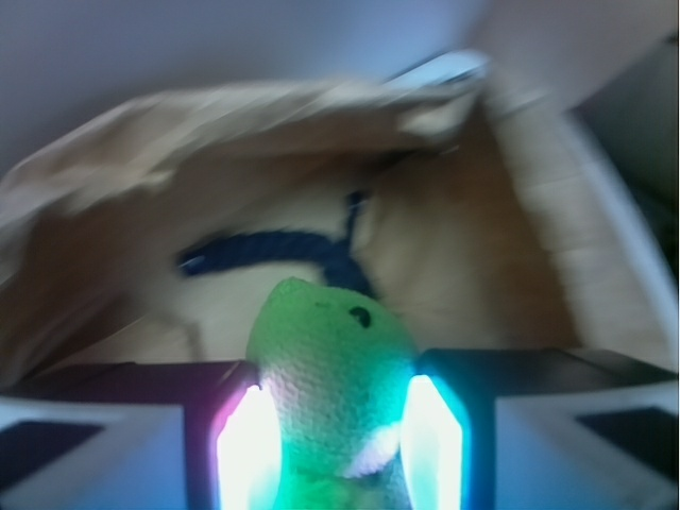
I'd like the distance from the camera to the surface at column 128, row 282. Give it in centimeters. That's 18.3 cm.
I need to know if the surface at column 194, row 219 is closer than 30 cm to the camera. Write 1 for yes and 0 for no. 1
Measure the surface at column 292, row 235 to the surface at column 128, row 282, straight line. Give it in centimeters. Somewhere around 9.1 cm.
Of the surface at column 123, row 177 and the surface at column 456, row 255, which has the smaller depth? Closer: the surface at column 123, row 177
